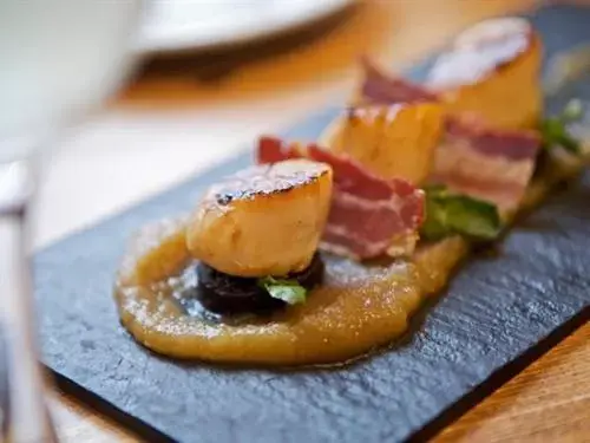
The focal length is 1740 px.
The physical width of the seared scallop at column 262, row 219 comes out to 1.7in.
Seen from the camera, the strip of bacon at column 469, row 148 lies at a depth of 21.8in.
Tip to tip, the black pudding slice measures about 1.4in.
